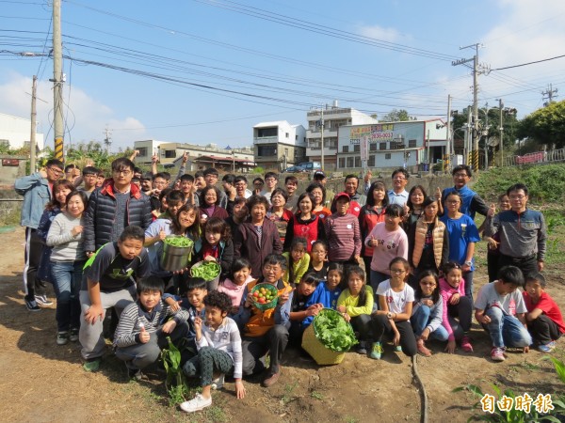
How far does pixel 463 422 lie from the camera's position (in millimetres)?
3023

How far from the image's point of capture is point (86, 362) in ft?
11.8

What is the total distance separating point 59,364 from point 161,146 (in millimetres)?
47555

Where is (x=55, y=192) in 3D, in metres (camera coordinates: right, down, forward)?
(-2.57, -0.22, 4.41)

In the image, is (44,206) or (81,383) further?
(44,206)

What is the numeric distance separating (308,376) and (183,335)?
1217mm

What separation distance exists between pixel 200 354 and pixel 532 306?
11.6ft

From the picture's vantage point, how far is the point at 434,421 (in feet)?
10.0

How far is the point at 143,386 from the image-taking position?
3.37m

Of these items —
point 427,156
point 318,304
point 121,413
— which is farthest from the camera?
point 427,156

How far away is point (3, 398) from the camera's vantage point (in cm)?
312

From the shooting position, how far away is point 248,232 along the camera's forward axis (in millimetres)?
4254

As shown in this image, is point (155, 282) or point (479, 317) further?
point (479, 317)

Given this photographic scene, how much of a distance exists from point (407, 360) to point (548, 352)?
1.52 metres

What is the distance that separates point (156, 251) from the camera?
412cm

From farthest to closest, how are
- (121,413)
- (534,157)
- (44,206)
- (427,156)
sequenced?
1. (427,156)
2. (534,157)
3. (44,206)
4. (121,413)

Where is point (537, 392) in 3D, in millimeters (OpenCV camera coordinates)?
(2205, 1570, 3377)

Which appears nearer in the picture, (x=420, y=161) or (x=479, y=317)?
(x=479, y=317)

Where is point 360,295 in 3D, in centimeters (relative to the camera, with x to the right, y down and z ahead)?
(80, 87, 402)

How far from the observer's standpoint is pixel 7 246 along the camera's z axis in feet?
28.9

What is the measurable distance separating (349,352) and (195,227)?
2085 millimetres

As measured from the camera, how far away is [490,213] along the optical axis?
180 inches

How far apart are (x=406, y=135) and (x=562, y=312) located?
36.5 metres
